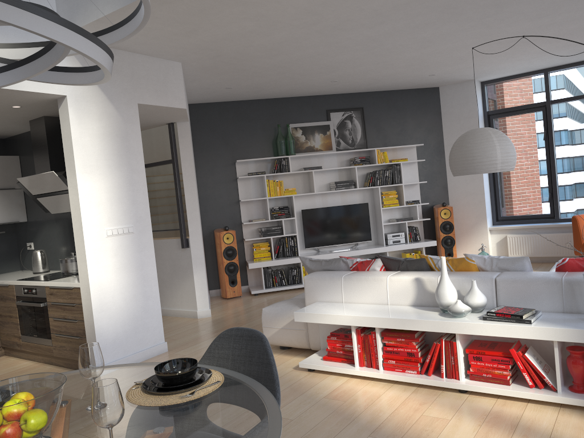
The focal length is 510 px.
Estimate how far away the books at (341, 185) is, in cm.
806.3
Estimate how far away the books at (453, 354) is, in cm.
352.7
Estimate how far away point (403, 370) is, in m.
3.745
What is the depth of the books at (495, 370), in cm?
340.9
